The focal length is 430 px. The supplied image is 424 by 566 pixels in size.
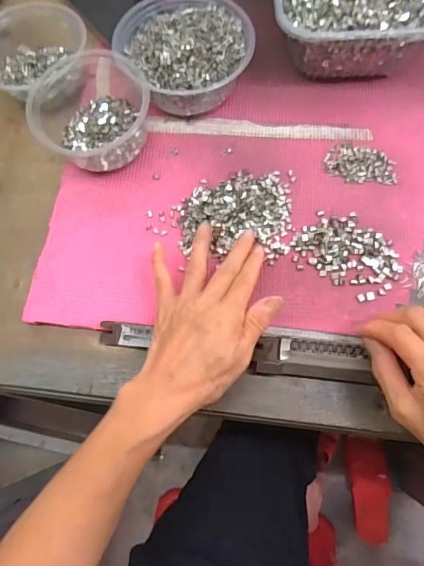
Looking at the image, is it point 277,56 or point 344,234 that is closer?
point 344,234

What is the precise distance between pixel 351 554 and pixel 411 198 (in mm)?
825

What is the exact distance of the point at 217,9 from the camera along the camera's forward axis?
441 millimetres

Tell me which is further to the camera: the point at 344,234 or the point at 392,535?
the point at 392,535

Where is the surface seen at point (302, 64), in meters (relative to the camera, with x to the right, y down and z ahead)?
(0.096, -0.231, 0.461)

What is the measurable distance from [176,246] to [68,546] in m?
0.256

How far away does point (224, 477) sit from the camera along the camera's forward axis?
508 mm

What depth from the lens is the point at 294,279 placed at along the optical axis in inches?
15.71

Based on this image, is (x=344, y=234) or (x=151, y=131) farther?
(x=151, y=131)

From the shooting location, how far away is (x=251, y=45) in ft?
1.398

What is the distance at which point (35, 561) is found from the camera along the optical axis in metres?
0.290

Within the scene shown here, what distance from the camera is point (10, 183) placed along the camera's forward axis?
46.5cm

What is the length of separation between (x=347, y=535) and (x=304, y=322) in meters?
0.765

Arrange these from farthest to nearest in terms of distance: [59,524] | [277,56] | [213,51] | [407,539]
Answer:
1. [407,539]
2. [277,56]
3. [213,51]
4. [59,524]

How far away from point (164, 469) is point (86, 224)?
0.760 meters

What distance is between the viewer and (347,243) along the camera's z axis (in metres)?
0.403

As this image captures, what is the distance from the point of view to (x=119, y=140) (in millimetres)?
432

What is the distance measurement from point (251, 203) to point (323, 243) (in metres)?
0.078

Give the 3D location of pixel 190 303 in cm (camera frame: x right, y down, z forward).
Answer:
(-1.7, 1.7, 34.4)

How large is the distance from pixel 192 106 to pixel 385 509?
2.989ft

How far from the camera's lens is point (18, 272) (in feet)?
1.390

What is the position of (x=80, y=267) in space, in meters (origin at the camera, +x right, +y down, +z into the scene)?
(-0.125, -0.015, 0.413)

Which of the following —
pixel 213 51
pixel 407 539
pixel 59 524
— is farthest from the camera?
pixel 407 539
